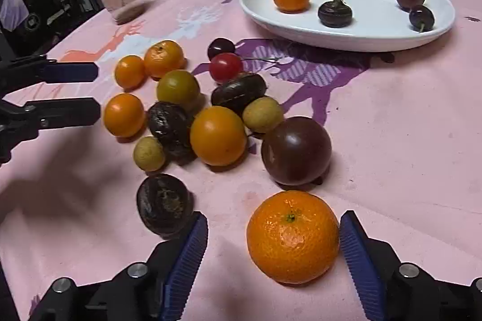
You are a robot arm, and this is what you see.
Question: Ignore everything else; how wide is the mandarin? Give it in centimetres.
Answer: around 4 cm

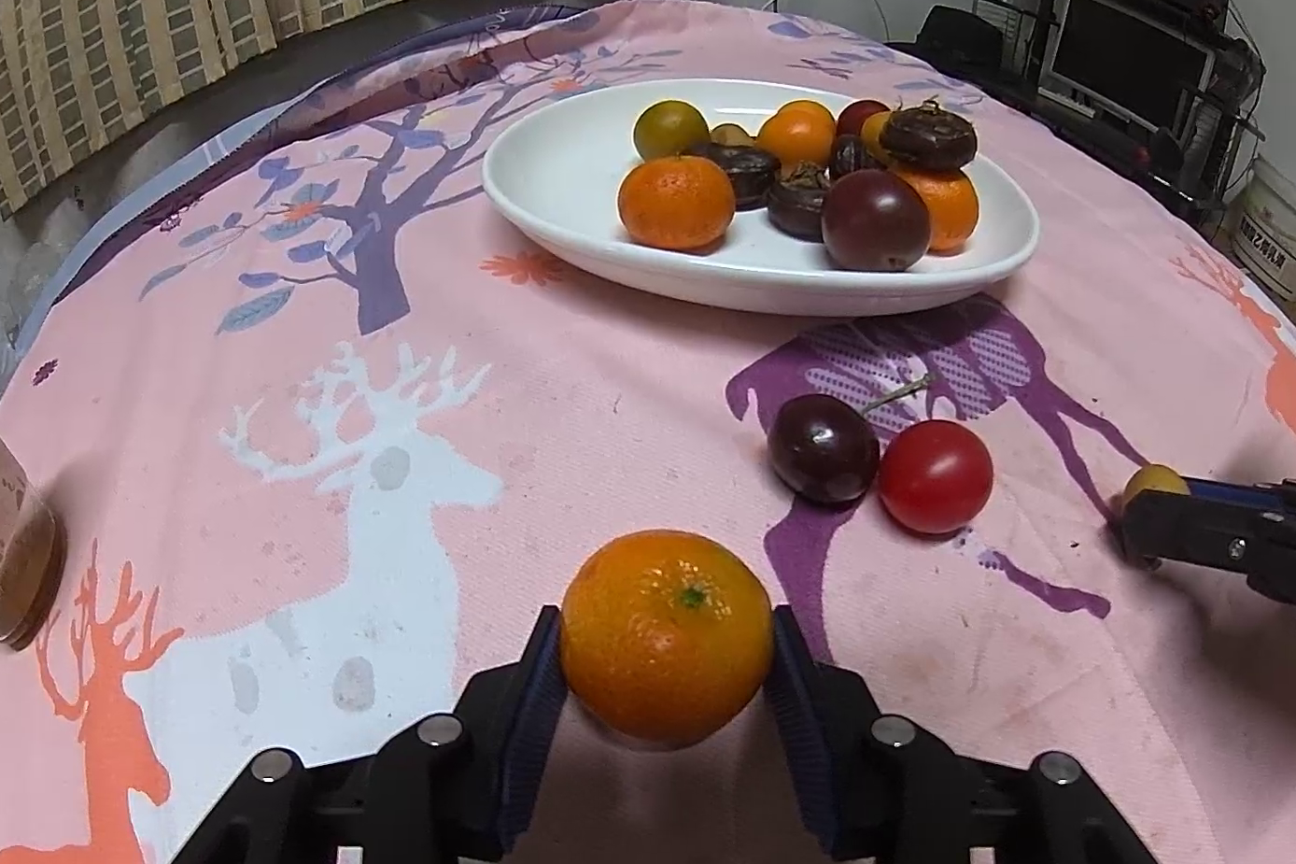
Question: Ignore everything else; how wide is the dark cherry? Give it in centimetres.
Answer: around 3 cm

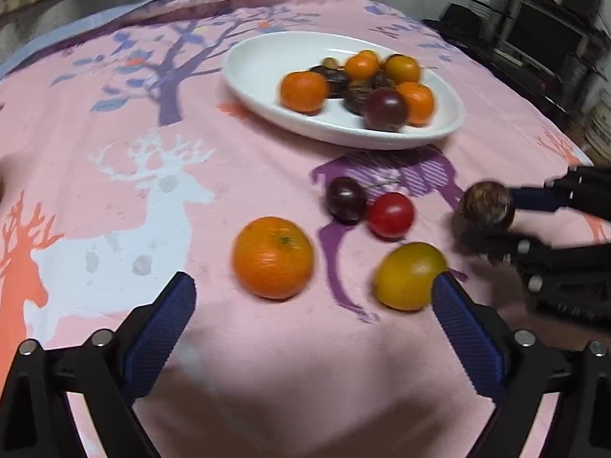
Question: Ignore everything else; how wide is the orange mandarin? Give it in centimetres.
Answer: around 4 cm

